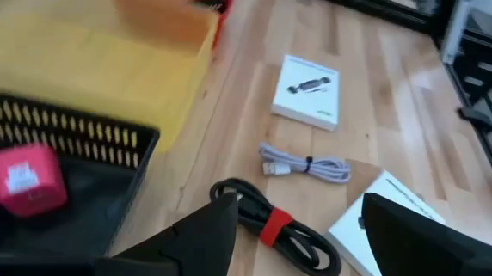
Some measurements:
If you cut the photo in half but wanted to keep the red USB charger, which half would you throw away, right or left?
right

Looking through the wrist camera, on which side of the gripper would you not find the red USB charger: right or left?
right

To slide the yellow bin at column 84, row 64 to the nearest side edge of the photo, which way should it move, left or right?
left

